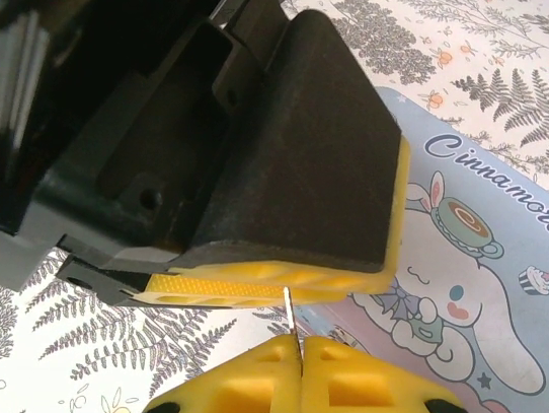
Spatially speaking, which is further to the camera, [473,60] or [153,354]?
[473,60]

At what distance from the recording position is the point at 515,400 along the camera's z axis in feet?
0.497

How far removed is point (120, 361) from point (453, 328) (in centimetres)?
18.0

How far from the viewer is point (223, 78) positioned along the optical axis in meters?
0.069

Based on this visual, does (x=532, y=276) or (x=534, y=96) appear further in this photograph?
(x=534, y=96)

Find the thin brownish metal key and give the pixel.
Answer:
(290,315)

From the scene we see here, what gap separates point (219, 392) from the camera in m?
0.070

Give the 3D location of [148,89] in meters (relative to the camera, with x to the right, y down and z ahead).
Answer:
(-0.019, -0.017, 0.060)

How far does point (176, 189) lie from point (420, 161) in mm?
175

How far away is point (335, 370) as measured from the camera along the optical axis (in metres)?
0.073

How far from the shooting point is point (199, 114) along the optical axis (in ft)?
0.220

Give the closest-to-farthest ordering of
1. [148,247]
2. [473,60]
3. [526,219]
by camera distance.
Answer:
[148,247] → [526,219] → [473,60]

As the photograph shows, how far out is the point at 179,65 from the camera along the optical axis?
66 mm

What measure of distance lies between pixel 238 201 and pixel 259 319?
0.194 m

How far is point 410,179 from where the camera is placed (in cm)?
20.2

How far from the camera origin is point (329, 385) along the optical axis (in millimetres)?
70

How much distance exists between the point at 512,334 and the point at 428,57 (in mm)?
281

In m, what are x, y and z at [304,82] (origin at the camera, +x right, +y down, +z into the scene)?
(0.005, -0.023, 0.072)
